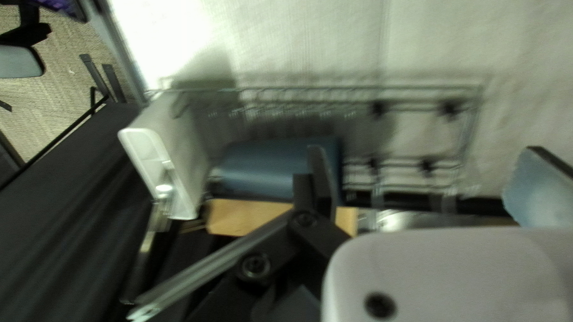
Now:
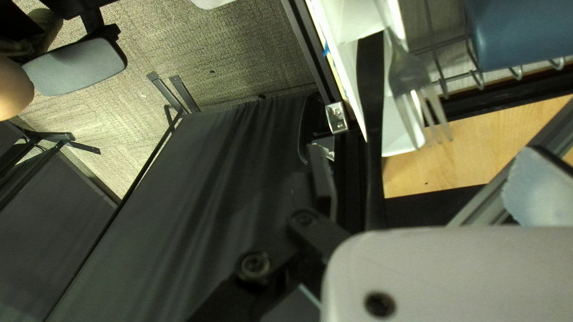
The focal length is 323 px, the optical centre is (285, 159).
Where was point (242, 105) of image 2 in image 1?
hidden
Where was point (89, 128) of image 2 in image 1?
[5, 84]
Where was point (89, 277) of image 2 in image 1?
out of view
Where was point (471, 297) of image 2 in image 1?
on the gripper
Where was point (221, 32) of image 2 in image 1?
hidden
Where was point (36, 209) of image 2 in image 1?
out of view
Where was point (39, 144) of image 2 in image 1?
out of view
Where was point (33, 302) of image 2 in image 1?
out of view
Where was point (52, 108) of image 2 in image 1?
out of view
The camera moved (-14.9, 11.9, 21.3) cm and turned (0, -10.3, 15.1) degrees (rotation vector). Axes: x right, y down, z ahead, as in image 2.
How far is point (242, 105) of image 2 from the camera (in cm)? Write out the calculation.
Match in image 1: hidden, so can't triangulate
Estimated depth: about 138.5 cm
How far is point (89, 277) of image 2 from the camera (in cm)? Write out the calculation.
Match in image 1: out of view, so can't triangulate
Estimated depth: about 92.2 cm
